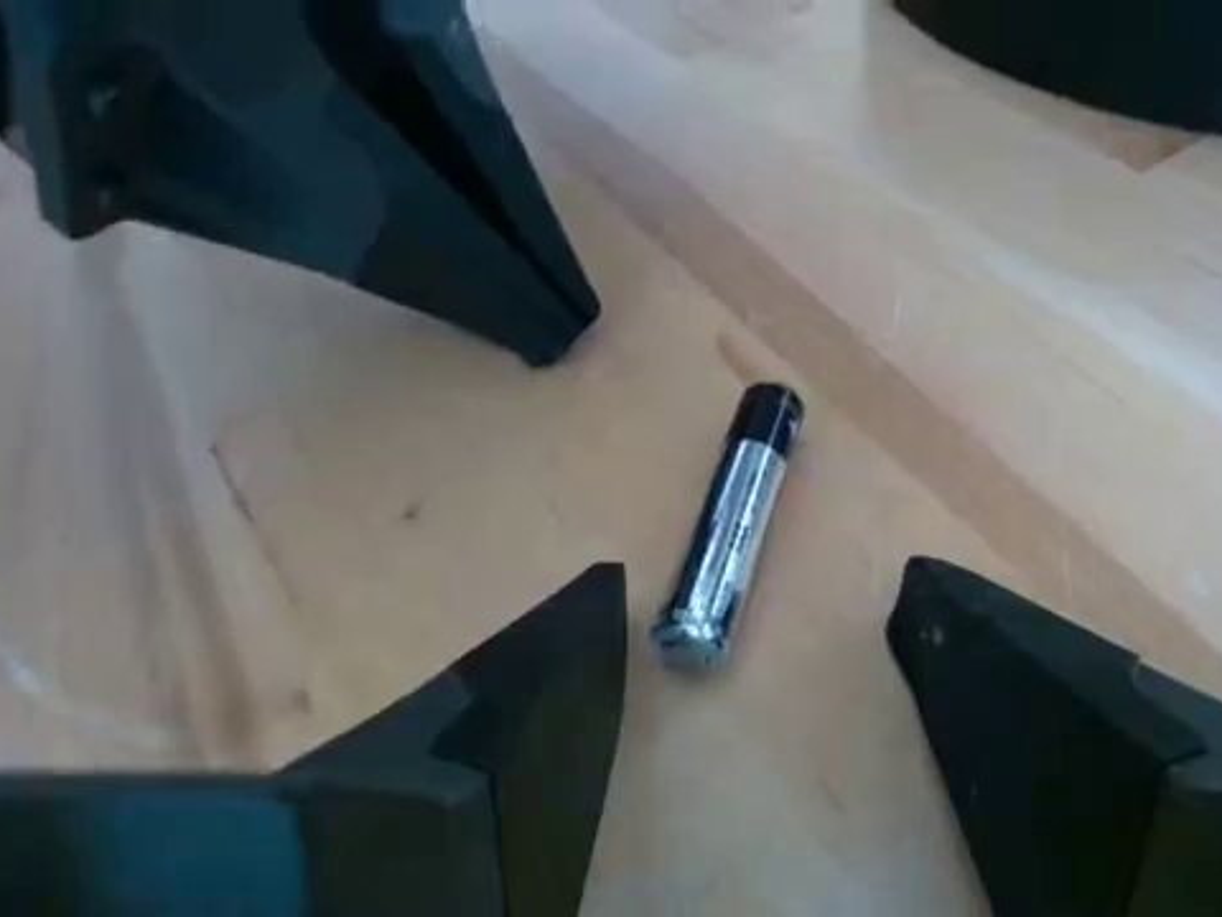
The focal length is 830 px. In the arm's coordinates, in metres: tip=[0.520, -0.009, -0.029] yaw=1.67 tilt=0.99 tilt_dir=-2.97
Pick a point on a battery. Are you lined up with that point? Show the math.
Battery: pixel (737, 526)
Going straight down, the gripper lands at: (783, 611)
Error right in the image ≈ -0.006 m
Error up in the image ≈ 0.010 m
Image right, in the arm's axes = (cos(yaw), sin(yaw)) = (cos(1.67), sin(1.67)) = (-0.099, 0.995)
Image up, in the arm's axes = (-sin(yaw), cos(yaw)) = (-0.995, -0.099)
Move = error right · image right + error up · image up = -0.006 · (-0.099, 0.995) + 0.010 · (-0.995, -0.099) = (-0.009, -0.007) m
Target = tip + move = (0.520, -0.009) + (-0.009, -0.007) = (0.511, -0.016) m
Distance to move = √((-0.009)² + (-0.007)²) = 0.011 m
Lined up (within 0.02 m)? 0.011 < 0.02, so yes
